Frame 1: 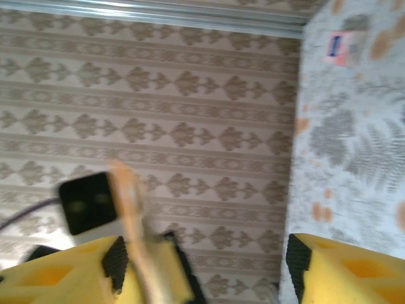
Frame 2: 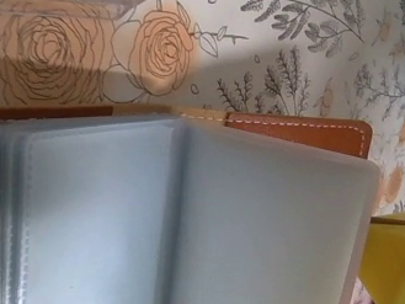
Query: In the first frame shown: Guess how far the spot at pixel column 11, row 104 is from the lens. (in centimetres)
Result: Looks like 67.1 cm.
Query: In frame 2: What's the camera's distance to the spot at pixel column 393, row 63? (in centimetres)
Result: 30.6 cm.
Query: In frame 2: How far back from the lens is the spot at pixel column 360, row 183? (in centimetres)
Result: Estimated at 11.8 cm.
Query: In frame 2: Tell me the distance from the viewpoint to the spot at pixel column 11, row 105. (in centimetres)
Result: Roughly 11.4 cm from the viewpoint.
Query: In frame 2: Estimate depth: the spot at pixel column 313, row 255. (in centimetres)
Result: Around 12.5 cm.
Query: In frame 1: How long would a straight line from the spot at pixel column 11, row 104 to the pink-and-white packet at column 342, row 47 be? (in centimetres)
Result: I get 80.3 cm.
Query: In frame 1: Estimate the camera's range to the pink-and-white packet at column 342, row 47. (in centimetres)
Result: Close to 39.8 cm.
